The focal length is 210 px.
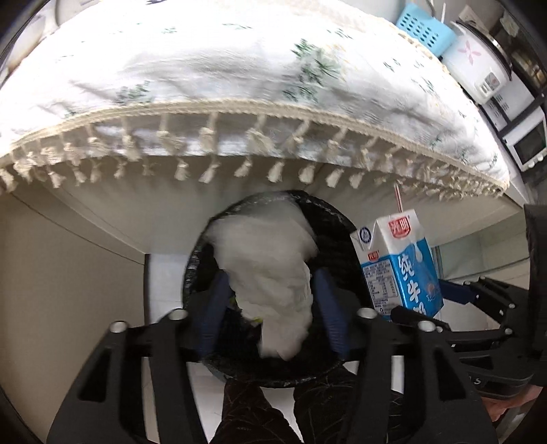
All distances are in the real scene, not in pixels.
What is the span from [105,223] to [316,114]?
1.553ft

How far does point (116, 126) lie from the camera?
3.99 inches

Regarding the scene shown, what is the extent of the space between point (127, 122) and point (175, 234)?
16.64 inches

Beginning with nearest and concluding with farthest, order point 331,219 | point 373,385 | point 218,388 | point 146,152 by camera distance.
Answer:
point 373,385, point 146,152, point 331,219, point 218,388

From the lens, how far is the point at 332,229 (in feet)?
1.067

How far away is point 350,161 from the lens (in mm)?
178

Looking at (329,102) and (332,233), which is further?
(332,233)

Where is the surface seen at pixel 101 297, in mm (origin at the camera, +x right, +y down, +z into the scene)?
(-424, 182, 371)

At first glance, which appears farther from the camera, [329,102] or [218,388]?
[218,388]

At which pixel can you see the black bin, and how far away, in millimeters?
[337,219], 308 millimeters

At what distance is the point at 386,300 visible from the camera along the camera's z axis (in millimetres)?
149

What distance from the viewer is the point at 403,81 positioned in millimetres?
116

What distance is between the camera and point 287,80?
100 mm

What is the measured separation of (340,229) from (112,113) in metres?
0.317

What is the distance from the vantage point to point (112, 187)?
0.229m

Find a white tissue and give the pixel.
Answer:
(270, 270)

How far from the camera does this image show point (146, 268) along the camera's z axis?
75.8 cm

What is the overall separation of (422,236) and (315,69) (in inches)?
6.72

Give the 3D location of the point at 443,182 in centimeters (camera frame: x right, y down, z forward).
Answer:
(23.3, -5.8, 21.1)
